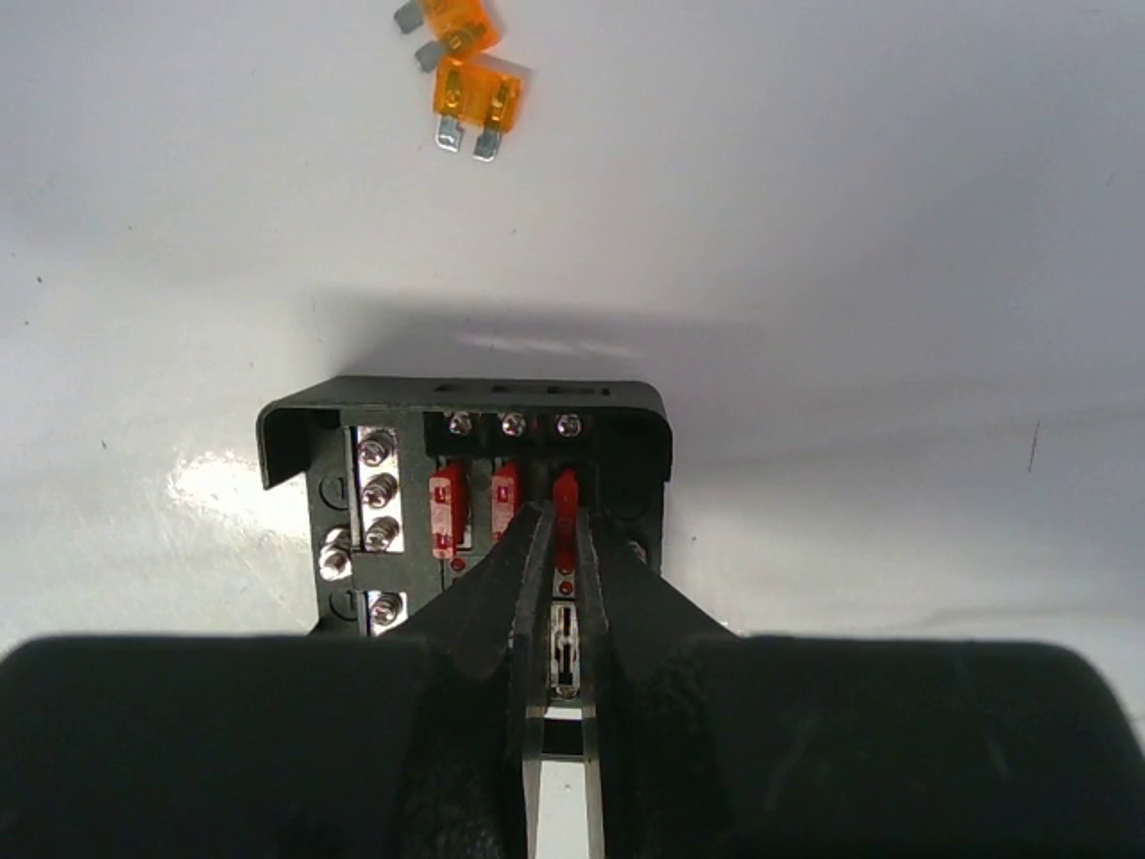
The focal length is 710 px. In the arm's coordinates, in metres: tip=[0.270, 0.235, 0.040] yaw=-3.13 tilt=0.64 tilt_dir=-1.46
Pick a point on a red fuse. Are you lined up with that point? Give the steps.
Red fuse: at (448, 484)
Where the gripper would land, going straight down: (550, 519)
Offset right in the picture ≈ -0.023 m
Offset up in the picture ≈ 0.005 m
Picture right, in the arm's axes = (cos(yaw), sin(yaw)) = (cos(-3.13), sin(-3.13)) = (-1.000, -0.012)
Picture up, in the arm's axes = (-sin(yaw), cos(yaw)) = (0.012, -1.000)
Move = offset right · picture right + offset up · picture up = -0.023 · (-1.000, -0.012) + 0.005 · (0.012, -1.000) = (0.023, -0.005) m
New position = tip + move = (0.270, 0.235) + (0.023, -0.005) = (0.293, 0.230) m
Length of the move = √(0.023² + (-0.005)²) = 0.024 m
Lined up (within 0.02 m)? 0.024 ≥ 0.02, so no
